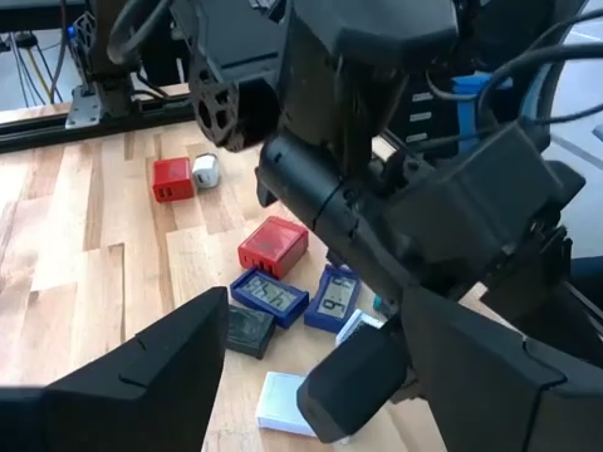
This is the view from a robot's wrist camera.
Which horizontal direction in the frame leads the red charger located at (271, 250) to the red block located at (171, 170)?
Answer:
left
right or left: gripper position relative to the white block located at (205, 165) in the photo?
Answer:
right
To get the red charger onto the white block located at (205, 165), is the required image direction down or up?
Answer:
up
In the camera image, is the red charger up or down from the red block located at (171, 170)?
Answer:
down
